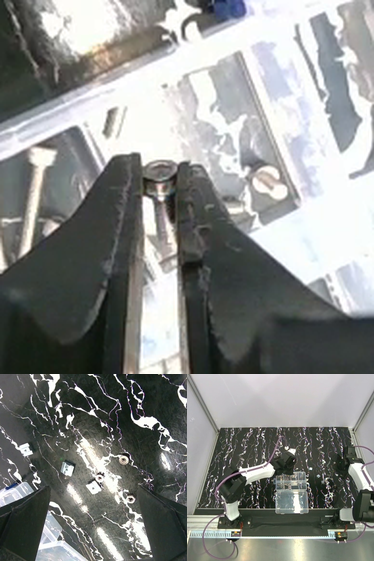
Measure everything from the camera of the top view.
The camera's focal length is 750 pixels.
How far is the spot at <52, 241> from where the picture was taken?
a: 19.0 centimeters
b: 5.6 centimeters
c: 10.3 centimeters
d: 35.1 centimeters
=> c: 10.3 centimeters
What's the camera's distance to the slim silvery screw seen at <163, 176>?
a: 22.6 centimeters
b: 14.9 centimeters
=> b: 14.9 centimeters
Distance of the slim silvery screw seen at <163, 176> relative to the spot at <28, 166>?
a: 7.3 centimeters
b: 4.3 centimeters
c: 2.5 centimeters
d: 1.4 centimeters
=> a: 7.3 centimeters
At what distance from the camera does the spot at <28, 166> appear?
a: 5.1 centimeters
b: 21.0 centimeters
c: 2.5 centimeters
d: 10.3 centimeters
=> b: 21.0 centimeters
Please report the distance between the lens and the spot at <339, 80>.
a: 14.0 centimeters
b: 23.0 centimeters
=> b: 23.0 centimeters
Is the spot at <164, 132> nearer to the camera than the spot at <45, 264>, or the other way round?
a: the spot at <45, 264>
b: the spot at <164, 132>
=> a: the spot at <45, 264>
